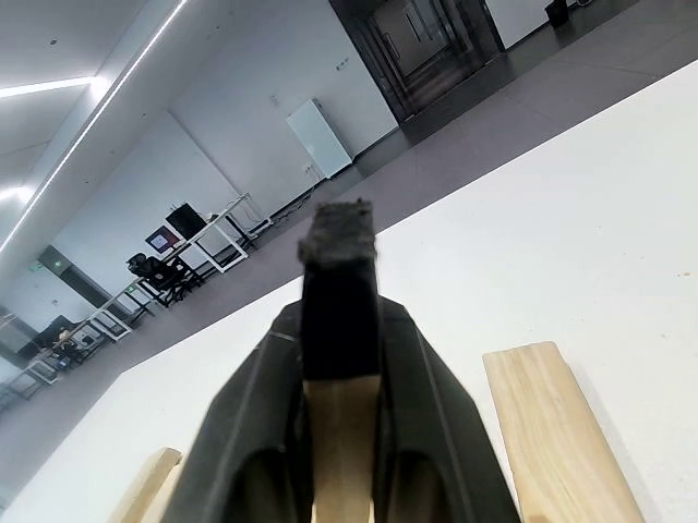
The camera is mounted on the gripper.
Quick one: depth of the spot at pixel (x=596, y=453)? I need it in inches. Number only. 4.8
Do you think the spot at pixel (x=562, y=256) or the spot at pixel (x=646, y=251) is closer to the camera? spot at pixel (x=646, y=251)
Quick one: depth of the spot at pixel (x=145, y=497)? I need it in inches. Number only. 11.6
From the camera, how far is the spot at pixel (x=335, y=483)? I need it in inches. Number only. 2.8
